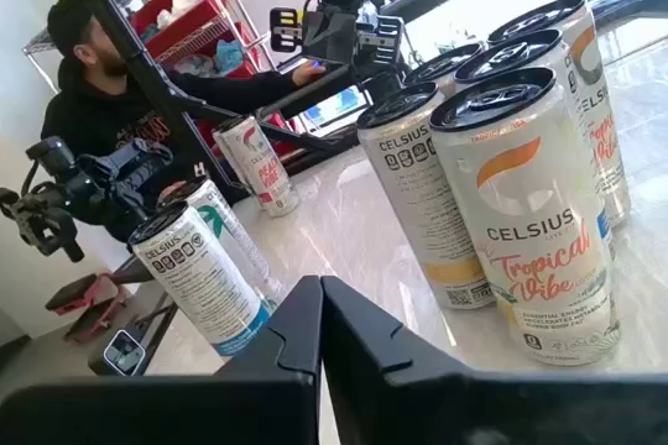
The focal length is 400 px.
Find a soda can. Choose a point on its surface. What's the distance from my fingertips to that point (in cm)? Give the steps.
Where the fingertips would meet: at (325, 291), depth ≈ 10.9 cm
Soda can: at (181, 252), depth ≈ 30.2 cm
Forward = object depth - fingertip depth = 30.2 - 10.9 = 19.3 cm
Right of the fingertips ≈ -9.0 cm
Down from the fingertips ≈ 0.4 cm
Straight-line distance = √(forward² + right² + down²) = √(19.3² + (-9.0)² + 0.4²) = 21.3 cm
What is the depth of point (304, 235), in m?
0.516
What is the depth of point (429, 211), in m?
0.247
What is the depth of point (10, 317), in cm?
290.1
